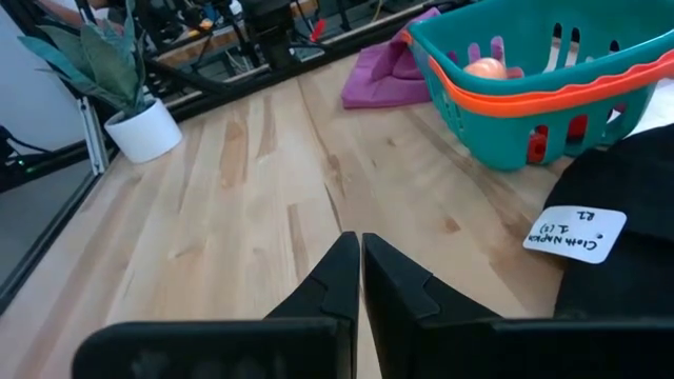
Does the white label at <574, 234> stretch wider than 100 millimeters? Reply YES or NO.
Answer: NO
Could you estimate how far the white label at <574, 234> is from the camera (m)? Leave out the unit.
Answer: 0.202
